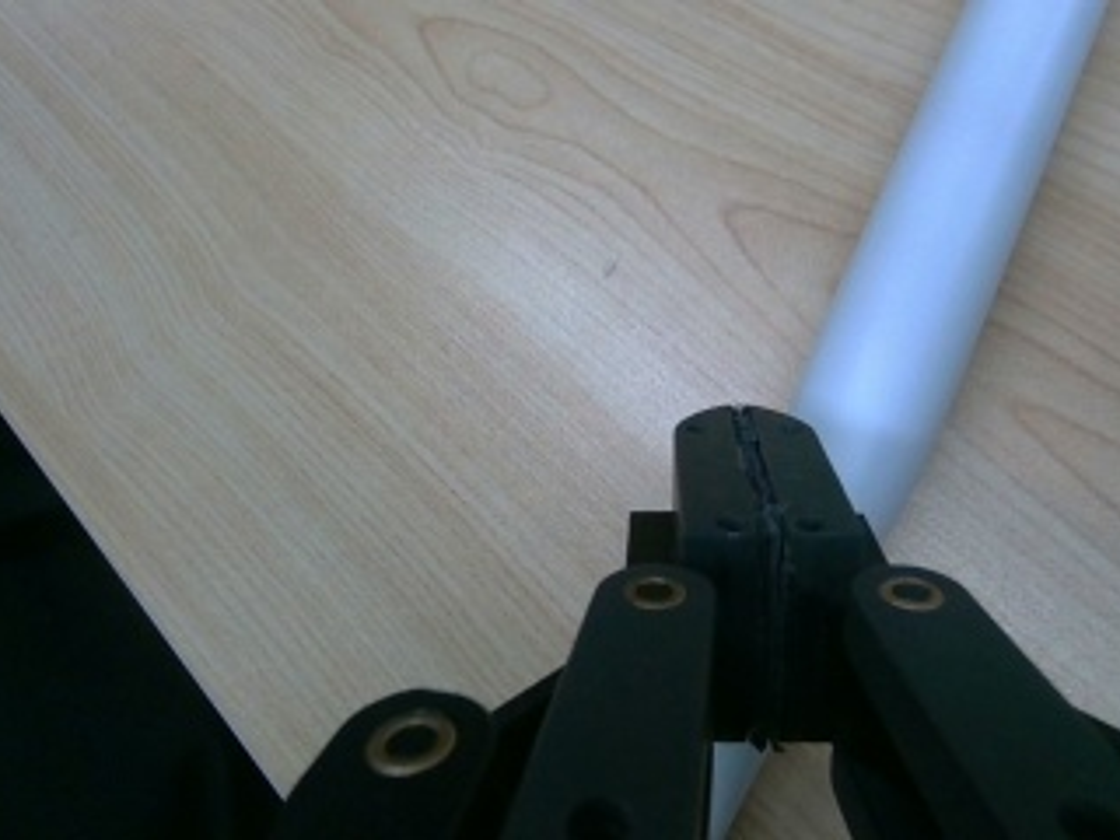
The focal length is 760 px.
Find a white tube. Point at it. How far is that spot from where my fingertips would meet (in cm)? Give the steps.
Where the fingertips would meet: pixel (733, 478), depth ≈ 11.2 cm
White tube: pixel (950, 246), depth ≈ 12.9 cm
Forward = object depth - fingertip depth = 12.9 - 11.2 = 1.7 cm
Right of the fingertips ≈ 3.8 cm
Down from the fingertips ≈ -3.8 cm
Distance = sqrt(forward^2 + right^2 + down^2) = sqrt(1.7^2 + 3.8^2 + (-3.8)^2) = 5.6 cm
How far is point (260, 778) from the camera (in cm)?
13.0
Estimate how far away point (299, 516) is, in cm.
14.6
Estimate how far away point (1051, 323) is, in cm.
13.8
